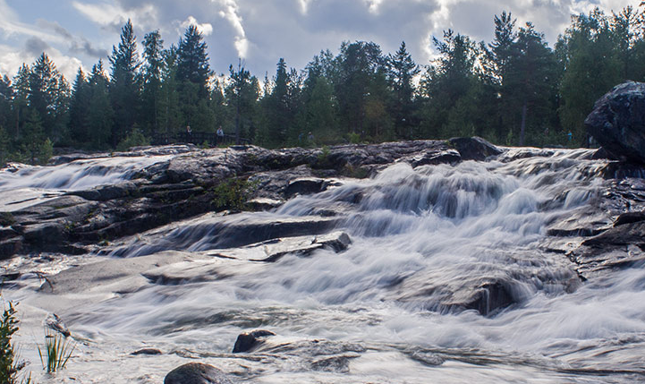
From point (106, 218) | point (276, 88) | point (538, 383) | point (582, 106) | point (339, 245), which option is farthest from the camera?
point (276, 88)

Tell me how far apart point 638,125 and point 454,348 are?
35.1 ft

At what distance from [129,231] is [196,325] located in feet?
29.8

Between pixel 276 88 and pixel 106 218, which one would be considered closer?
pixel 106 218

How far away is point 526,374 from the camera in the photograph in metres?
6.75

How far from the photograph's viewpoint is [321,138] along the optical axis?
35976mm

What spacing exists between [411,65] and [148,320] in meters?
61.7

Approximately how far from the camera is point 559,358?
745 centimetres

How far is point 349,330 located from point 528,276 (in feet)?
12.0

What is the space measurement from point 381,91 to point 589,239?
43.4 meters

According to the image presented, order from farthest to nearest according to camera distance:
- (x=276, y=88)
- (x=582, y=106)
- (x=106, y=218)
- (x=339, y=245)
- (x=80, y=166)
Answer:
(x=276, y=88)
(x=582, y=106)
(x=80, y=166)
(x=106, y=218)
(x=339, y=245)

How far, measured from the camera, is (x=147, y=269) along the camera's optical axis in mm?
13029

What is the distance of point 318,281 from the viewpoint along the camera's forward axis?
1172 centimetres

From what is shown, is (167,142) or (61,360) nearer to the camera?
(61,360)

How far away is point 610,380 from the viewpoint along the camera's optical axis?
6411mm

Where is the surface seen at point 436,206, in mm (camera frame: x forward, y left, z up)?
(16592, -3087, -368)

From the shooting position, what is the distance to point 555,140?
43.6 m

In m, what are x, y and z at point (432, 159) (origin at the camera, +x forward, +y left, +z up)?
(20.39, -3.69, 1.09)

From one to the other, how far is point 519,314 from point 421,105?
52.6m

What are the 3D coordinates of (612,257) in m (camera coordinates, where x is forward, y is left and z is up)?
(11.09, -5.29, -1.18)

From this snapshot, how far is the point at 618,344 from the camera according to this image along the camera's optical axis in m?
7.75

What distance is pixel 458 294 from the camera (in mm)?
9783

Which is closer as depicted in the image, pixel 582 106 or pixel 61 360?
pixel 61 360
